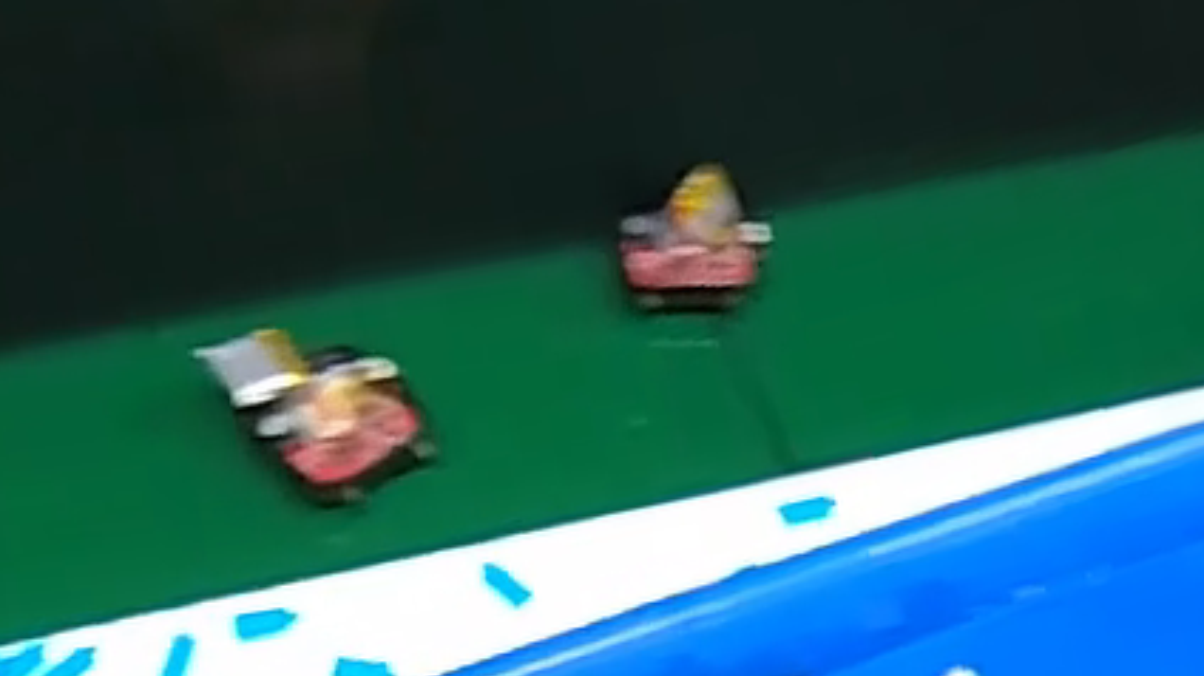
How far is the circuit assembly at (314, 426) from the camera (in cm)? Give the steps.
Opposite edges: (254, 330), (365, 493)
Real span ~ 5.0 cm
Span in the image = sqrt((365 - 254)**2 + (493 - 330)**2) = 197 px
Focal length ~ 1730 px
Depth = focal length * real span / span in the image = 1730 * 5.0 / 197 = 43.9 cm
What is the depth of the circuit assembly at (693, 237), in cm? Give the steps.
Opposite edges: (616, 240), (771, 240)
Real span ~ 4.3 cm
Span in the image = 771 - 616 = 155 px
Depth = focal length * real span / span in the image = 1730 * 4.3 / 155 = 48.0 cm
